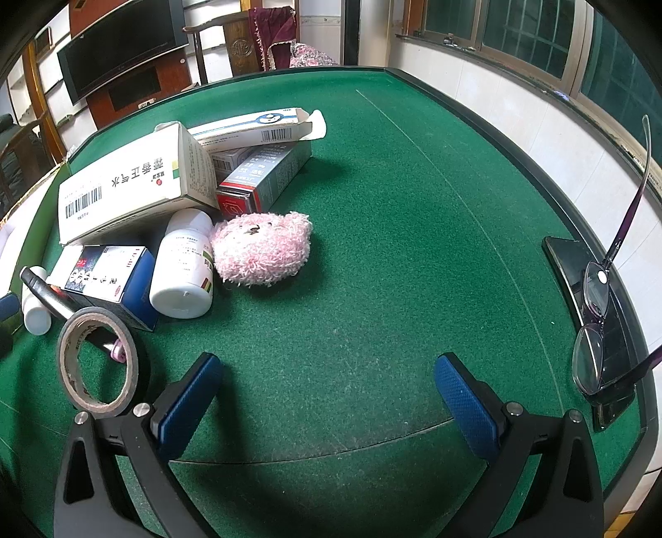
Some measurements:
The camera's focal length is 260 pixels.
Input: The pink plush toy width? Answer in a sentence.
Output: The width across the pink plush toy works out to 0.053 metres.
Input: please estimate depth for the pink plush toy
Answer in a sentence.
Output: The distance between the camera and the pink plush toy comes out to 0.128 metres.
